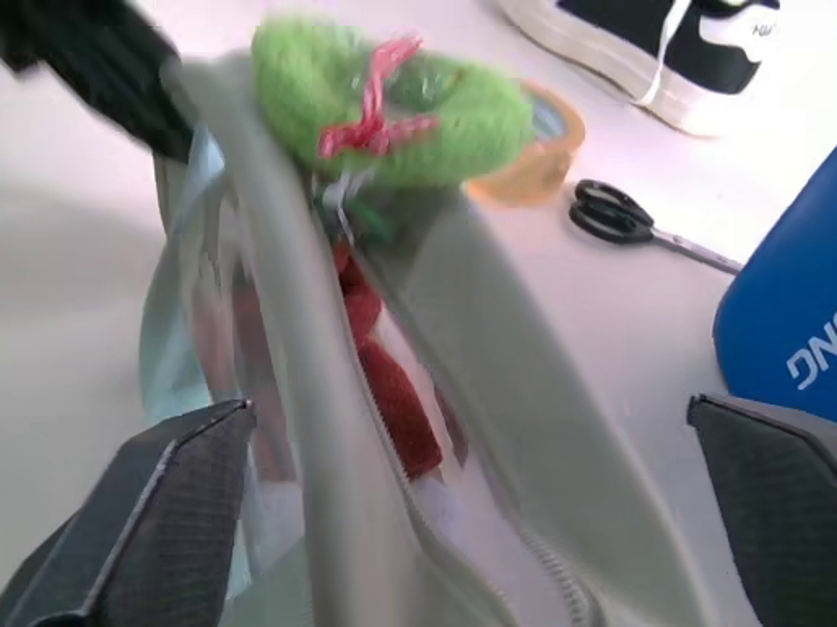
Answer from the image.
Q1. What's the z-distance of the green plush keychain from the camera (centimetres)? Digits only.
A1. 16.5

